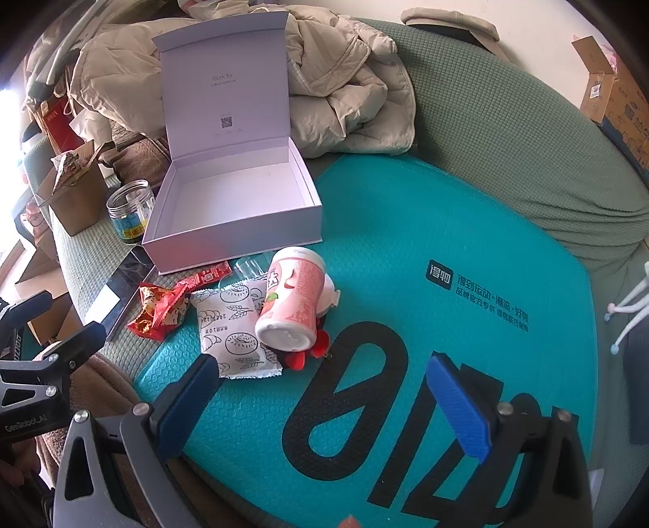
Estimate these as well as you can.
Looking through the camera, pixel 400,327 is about 264 millimeters away.
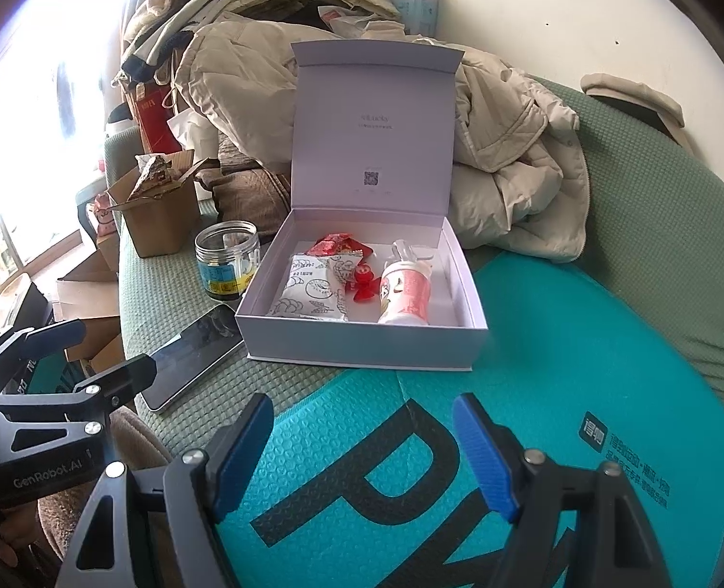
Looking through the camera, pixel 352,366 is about 274 millimeters away.
